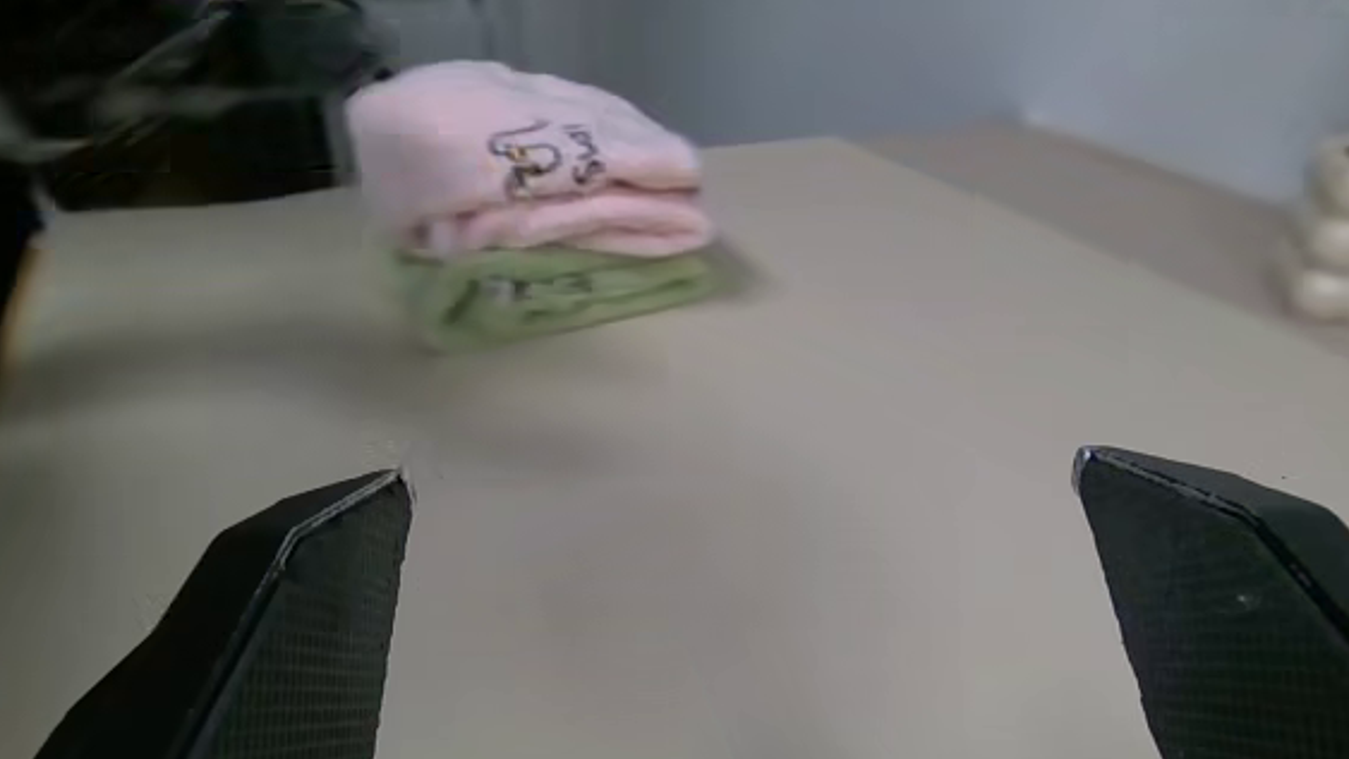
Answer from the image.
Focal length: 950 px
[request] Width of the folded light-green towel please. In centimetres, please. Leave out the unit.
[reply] 4.2
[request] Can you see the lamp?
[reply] No
